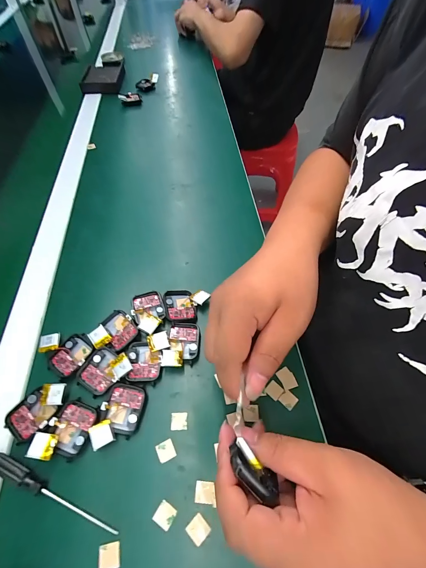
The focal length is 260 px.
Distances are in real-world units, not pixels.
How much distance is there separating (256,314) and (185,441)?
15.4cm

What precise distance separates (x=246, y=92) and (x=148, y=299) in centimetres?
89.9

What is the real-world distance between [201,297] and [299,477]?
20.0cm

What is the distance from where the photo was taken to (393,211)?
0.631 feet

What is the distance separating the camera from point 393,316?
214mm

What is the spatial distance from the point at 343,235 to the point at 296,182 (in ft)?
0.378

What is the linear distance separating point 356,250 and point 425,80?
0.122 meters

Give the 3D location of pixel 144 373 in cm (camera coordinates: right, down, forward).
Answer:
(-7.3, 9.5, 27.8)

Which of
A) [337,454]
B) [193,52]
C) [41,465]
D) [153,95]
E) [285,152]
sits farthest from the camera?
[285,152]

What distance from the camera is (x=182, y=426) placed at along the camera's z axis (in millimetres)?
258

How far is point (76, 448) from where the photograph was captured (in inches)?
9.53

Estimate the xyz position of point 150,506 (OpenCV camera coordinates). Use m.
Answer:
(-0.054, 0.191, 0.225)

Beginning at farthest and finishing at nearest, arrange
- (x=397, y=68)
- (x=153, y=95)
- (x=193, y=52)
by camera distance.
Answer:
(x=193, y=52) → (x=153, y=95) → (x=397, y=68)

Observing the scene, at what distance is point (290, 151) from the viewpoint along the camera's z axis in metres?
1.090

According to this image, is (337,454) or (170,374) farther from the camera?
(170,374)

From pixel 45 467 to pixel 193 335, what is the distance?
0.585ft

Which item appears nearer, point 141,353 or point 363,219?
point 363,219

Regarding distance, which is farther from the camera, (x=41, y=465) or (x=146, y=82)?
(x=146, y=82)

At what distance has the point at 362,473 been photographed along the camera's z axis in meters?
0.169

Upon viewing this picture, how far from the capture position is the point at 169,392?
27.6cm

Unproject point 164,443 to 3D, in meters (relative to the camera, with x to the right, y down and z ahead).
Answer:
(-0.046, 0.153, 0.250)

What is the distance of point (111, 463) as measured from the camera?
240 millimetres

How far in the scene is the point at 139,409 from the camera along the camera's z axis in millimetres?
259
